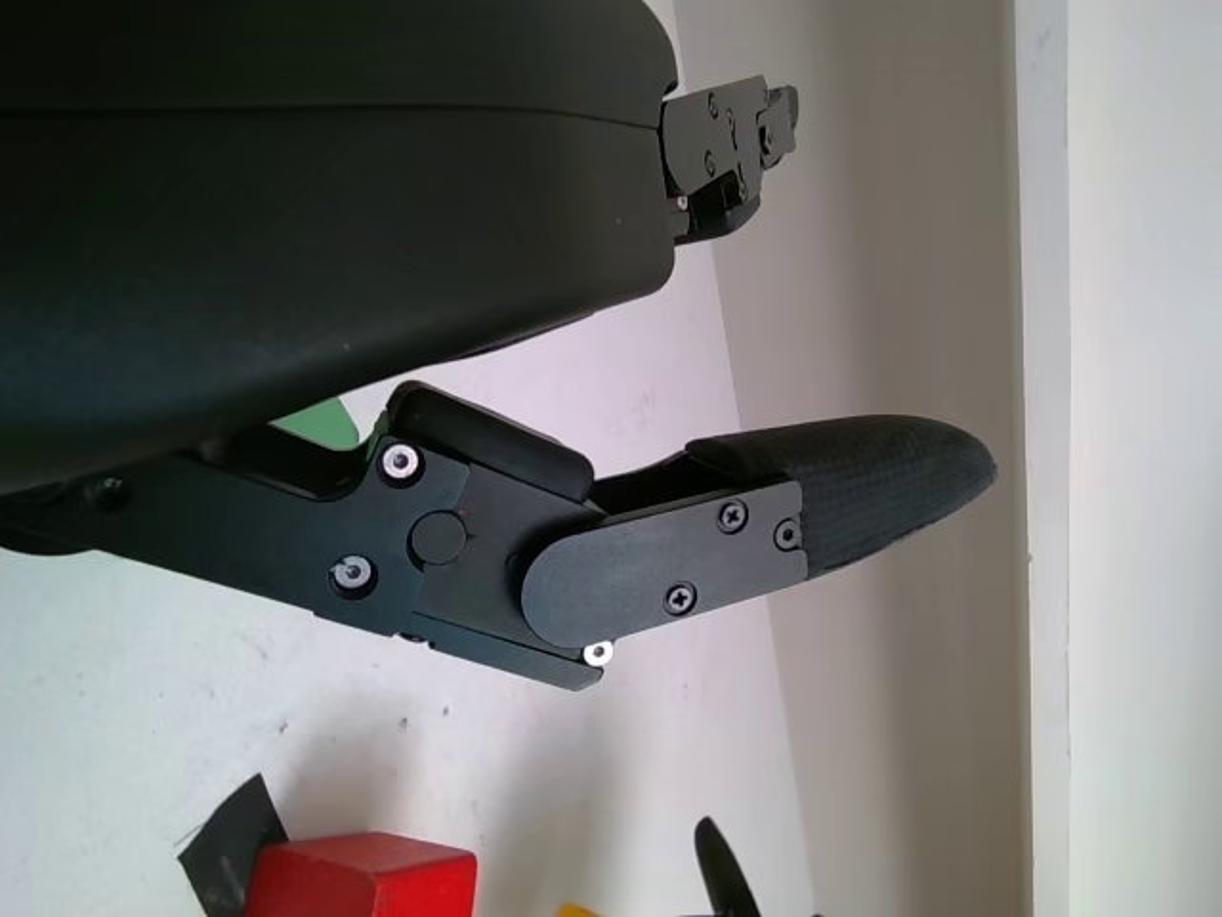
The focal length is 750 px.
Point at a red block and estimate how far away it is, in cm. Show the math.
Location: (375, 874)
Edge pixels: (254, 874), (474, 874)
Span in the image = 474 - 254 = 220 px
Actual span ≈ 6.0 cm
Depth = focal length * actual span / span in the image = 750 * 6.0 / 220 = 20.5 cm
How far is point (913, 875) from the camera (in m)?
0.736
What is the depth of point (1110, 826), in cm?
66.4
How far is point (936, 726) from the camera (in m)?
0.671
